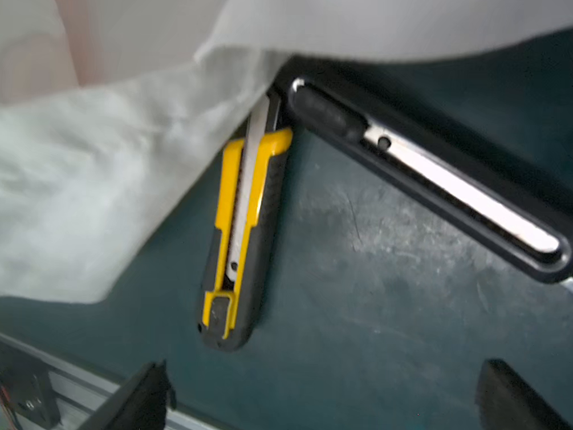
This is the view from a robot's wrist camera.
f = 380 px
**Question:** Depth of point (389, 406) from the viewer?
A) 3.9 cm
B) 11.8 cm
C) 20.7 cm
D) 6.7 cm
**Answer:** C

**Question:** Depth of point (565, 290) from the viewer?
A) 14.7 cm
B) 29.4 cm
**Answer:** A

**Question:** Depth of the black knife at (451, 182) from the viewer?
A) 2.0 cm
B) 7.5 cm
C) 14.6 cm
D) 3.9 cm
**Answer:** C

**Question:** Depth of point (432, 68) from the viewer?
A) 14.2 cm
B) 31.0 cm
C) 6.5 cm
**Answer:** A

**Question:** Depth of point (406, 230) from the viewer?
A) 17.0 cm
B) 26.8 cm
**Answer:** A

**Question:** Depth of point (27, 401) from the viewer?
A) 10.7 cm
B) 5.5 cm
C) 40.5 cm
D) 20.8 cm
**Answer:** C

